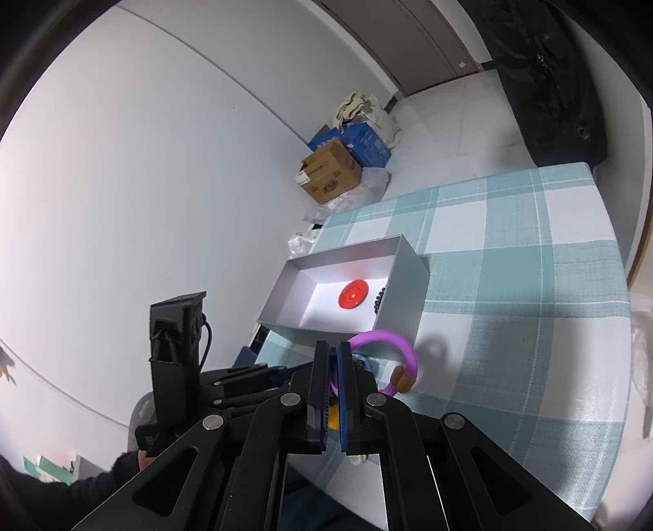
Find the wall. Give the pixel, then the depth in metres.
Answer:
(163, 163), 0.816 metres

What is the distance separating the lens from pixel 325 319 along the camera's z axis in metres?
0.32

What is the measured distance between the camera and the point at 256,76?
3.421ft

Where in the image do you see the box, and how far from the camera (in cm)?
[404,294], 20.7 cm

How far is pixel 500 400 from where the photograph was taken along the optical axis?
136 mm

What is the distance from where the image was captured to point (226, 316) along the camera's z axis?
1.07 metres

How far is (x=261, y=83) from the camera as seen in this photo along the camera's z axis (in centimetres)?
107.0

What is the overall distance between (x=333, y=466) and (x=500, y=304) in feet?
0.68

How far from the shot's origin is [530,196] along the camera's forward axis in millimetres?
196

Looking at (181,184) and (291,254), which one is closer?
(181,184)

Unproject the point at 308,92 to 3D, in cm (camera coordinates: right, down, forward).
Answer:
(-16.5, -123.8, 128.7)

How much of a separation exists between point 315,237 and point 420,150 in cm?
76.6

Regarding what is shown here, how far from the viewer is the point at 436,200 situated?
0.987 ft

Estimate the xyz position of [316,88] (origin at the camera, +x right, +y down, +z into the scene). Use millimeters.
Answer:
(-119, -1310, 1325)

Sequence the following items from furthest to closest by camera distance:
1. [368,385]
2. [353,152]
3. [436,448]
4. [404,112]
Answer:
[404,112], [353,152], [368,385], [436,448]

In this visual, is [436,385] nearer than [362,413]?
No

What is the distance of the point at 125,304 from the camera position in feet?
2.48

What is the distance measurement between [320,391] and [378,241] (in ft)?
0.58

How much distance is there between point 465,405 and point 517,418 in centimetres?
4.4
